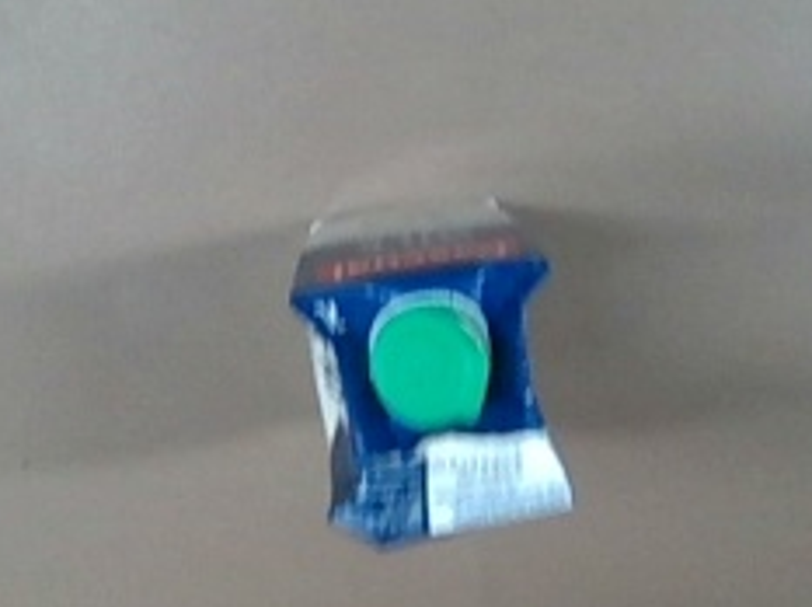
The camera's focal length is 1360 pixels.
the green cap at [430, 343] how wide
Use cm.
roughly 3.1 cm

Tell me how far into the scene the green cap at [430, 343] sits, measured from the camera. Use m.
roughly 0.349 m

